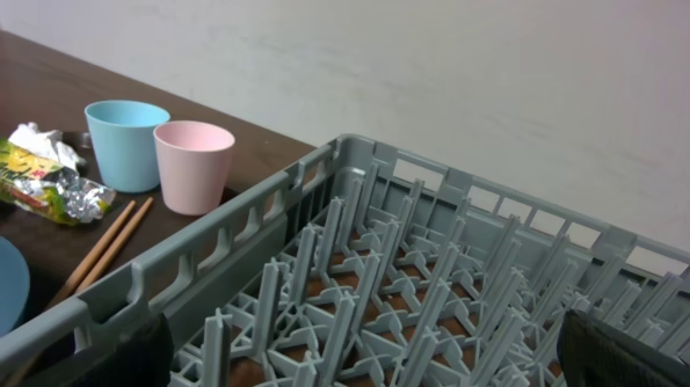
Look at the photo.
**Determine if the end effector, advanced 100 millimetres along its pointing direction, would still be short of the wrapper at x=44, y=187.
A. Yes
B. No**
A

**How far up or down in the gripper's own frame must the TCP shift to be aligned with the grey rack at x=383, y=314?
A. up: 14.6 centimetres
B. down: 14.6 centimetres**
B

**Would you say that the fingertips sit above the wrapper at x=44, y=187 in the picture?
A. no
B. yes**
A

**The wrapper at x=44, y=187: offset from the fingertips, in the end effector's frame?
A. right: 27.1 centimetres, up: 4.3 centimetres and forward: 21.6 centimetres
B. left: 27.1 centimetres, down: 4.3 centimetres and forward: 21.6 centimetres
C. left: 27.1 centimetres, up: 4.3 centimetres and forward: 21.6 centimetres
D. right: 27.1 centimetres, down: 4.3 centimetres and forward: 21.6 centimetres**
B

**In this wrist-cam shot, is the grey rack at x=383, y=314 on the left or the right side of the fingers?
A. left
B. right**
B

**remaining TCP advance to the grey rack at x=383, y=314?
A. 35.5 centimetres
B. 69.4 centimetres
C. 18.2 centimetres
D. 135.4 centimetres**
C

